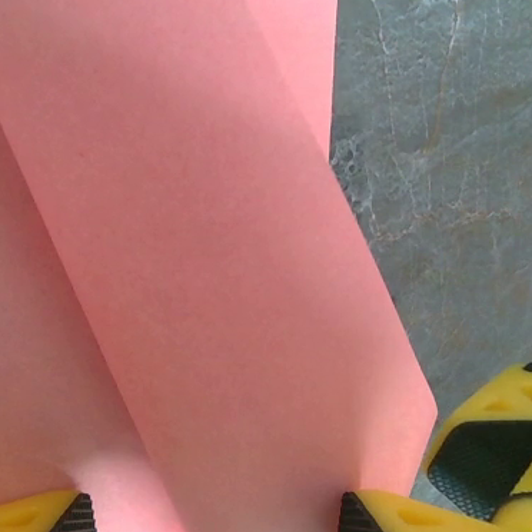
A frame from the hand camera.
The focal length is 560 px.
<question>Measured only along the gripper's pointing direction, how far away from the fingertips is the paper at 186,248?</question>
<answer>about 0.5 in</answer>
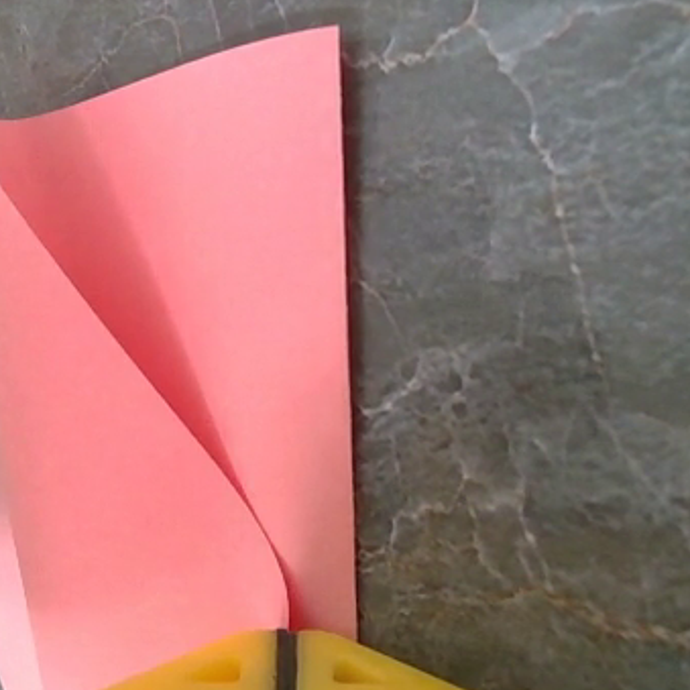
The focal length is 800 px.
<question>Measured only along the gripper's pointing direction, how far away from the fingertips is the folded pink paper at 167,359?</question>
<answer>about 0.9 in</answer>
